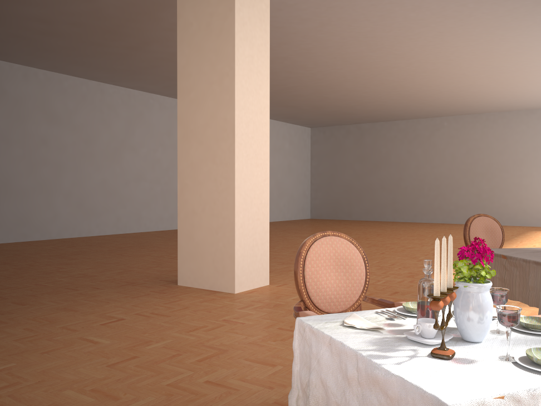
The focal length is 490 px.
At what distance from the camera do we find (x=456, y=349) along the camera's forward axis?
1367mm

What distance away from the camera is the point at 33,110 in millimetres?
11490

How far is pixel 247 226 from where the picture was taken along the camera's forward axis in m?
5.64

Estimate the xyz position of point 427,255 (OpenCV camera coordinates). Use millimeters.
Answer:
(2819, 947, 8809)

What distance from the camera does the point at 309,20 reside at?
8.28 metres

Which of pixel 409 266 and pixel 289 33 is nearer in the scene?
pixel 409 266

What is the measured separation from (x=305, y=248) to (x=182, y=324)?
7.37 feet

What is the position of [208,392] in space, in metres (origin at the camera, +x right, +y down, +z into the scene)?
(-0.34, 1.06, 2.75)

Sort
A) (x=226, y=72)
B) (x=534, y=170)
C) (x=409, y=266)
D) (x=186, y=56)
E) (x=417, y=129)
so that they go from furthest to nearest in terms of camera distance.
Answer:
(x=417, y=129) > (x=534, y=170) > (x=409, y=266) > (x=186, y=56) > (x=226, y=72)

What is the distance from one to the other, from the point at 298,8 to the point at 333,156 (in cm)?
1368

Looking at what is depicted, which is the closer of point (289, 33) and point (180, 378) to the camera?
point (180, 378)

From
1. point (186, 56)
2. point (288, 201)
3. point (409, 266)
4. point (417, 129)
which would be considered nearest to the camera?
point (186, 56)

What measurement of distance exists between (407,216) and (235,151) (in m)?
15.1

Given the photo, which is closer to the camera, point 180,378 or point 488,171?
point 180,378

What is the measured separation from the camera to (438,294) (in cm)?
124

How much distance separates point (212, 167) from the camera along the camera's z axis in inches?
222

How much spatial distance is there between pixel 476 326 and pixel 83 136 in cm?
1253

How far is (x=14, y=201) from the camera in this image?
36.6 ft

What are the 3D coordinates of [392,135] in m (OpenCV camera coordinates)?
(4.85, -2.68, 19.62)

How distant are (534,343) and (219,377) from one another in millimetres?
1995

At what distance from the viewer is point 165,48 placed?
9914 millimetres

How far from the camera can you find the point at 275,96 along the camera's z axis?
48.1 ft

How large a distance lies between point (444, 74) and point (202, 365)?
35.2 feet
